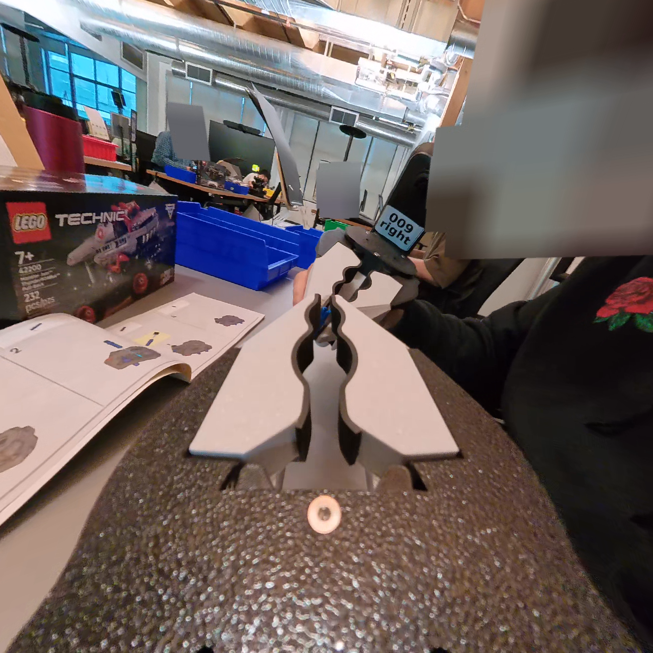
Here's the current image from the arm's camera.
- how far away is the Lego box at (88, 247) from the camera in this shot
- 27.5cm
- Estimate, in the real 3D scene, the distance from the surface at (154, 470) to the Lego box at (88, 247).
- 31.4cm
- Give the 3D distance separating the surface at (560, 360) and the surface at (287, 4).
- 422.1cm
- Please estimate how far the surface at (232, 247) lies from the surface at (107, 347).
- 32.7cm
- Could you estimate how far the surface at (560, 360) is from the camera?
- 27.9cm
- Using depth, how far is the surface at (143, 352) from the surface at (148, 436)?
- 20.0cm
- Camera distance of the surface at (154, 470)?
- 6.0cm
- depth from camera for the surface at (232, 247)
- 51.0cm
